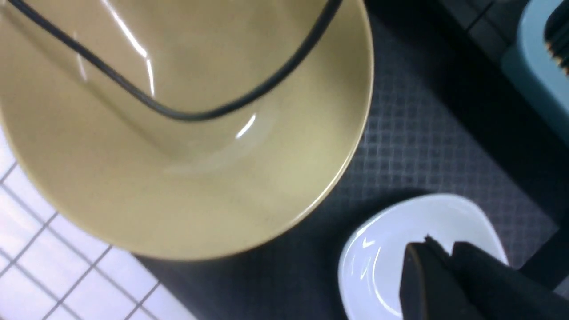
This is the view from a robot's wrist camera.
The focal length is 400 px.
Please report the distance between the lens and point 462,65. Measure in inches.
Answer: 13.2
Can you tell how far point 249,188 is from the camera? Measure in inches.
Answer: 11.4
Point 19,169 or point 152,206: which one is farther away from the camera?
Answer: point 19,169
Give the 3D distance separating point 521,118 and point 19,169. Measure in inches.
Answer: 16.1
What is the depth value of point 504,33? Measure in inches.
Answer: 13.4
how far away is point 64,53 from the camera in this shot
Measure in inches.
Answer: 11.1
